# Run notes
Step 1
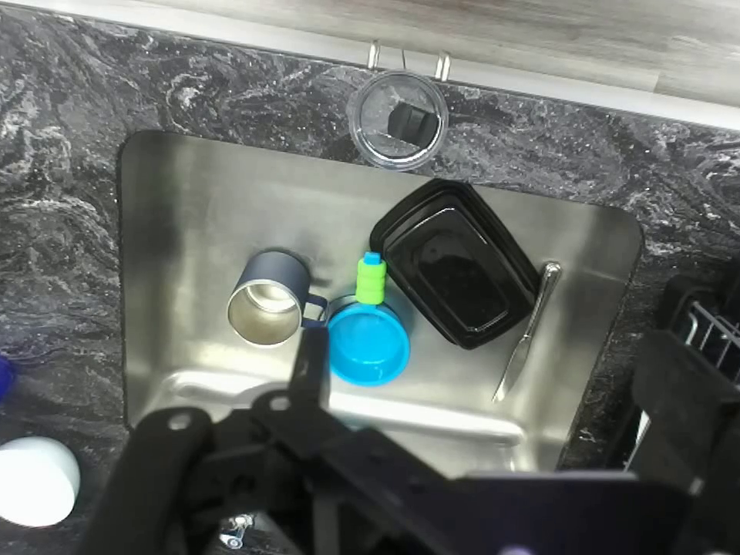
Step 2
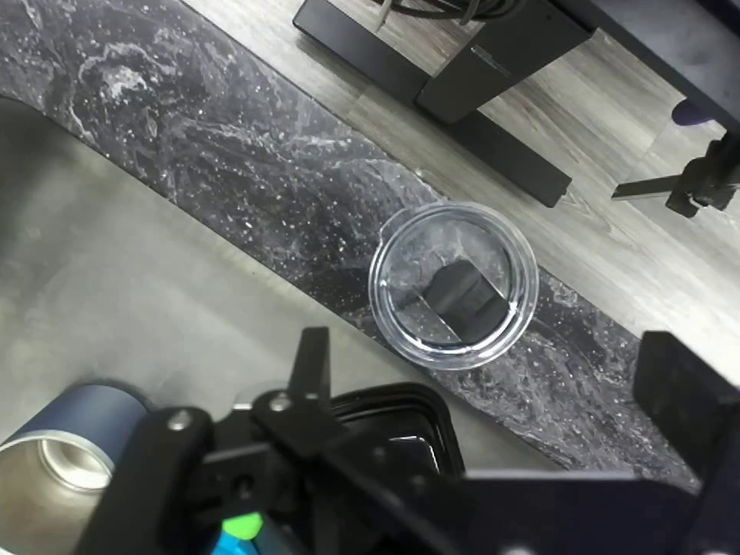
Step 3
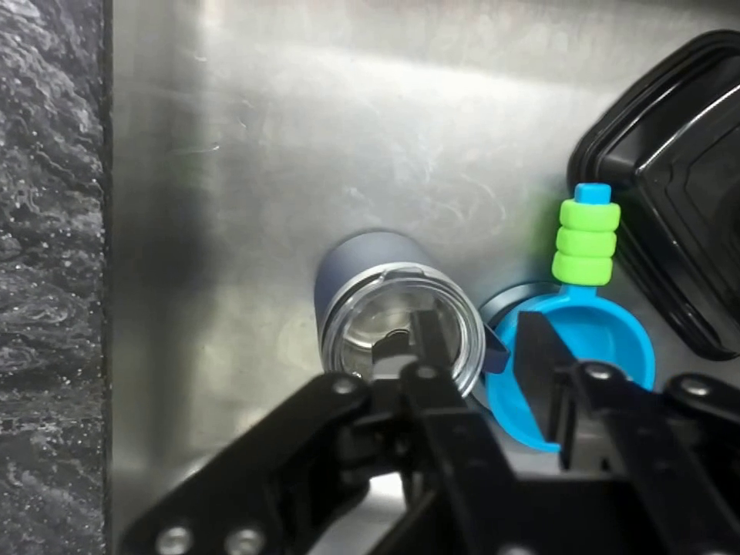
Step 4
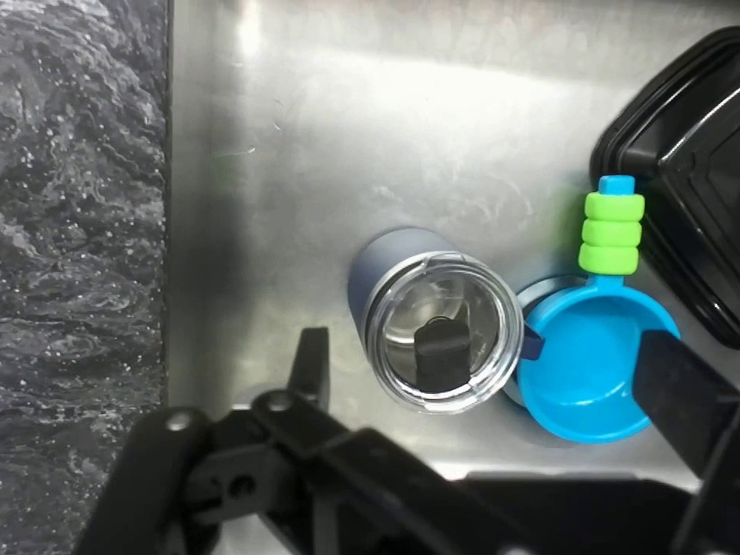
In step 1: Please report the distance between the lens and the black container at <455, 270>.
It's about 69.2 cm away.

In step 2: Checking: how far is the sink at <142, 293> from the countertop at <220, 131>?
About 20.0 cm, straight-line.

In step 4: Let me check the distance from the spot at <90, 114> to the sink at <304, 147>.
The distance is about 16.0 cm.

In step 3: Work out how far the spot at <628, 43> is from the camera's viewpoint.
The depth is 36.2 cm.

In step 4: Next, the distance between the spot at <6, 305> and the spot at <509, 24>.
Just about 32.9 cm.

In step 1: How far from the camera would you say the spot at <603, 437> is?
It's 66.9 cm away.

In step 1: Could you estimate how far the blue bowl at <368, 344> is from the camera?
Its depth is about 77.8 cm.

